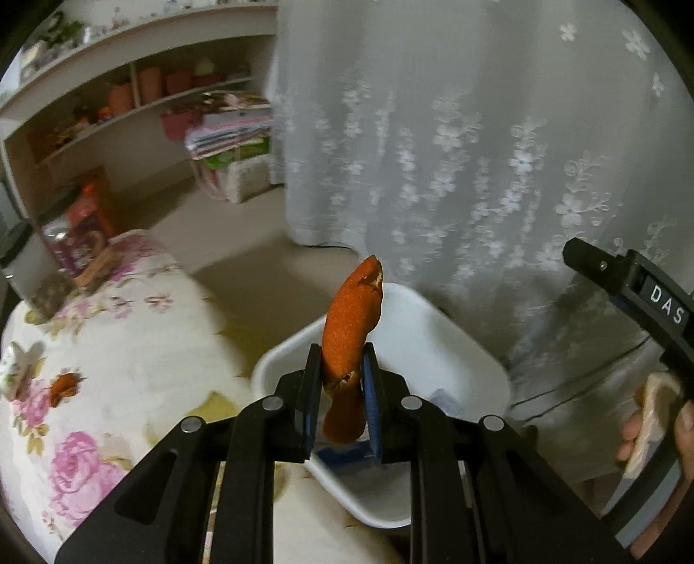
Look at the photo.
Question: Give the pixel coordinates of a flowered cloth. Write "absent" for anything that's not in the picture.
Answer: (143, 360)

Question: Can you measure the white curtain at (455, 151) to the spot at (306, 58)? Answer in a sentence. Write "absent" for anything that's not in the picture.
Answer: A straight line from the white curtain at (455, 151) to the spot at (306, 58) would be 0.35 meters long.

Question: I'd like the distance from the camera to the white bin at (476, 360). Answer in a sentence. Write "absent" for anything that's not in the picture.
Answer: From the viewpoint of this photo, the white bin at (476, 360) is 0.28 meters away.

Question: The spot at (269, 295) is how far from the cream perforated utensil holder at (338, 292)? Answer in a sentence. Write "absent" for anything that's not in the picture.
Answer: absent

Question: For my depth test, please say which of the spot at (149, 123) and the spot at (446, 313) is the farther object. Answer in a sentence.
Answer: Ranking the spot at (149, 123) and the spot at (446, 313) by depth, the farther comes out as the spot at (149, 123).

Question: At what distance from the camera does the spot at (454, 234) appear? Answer in a sentence.
Answer: The depth of the spot at (454, 234) is 0.43 meters.

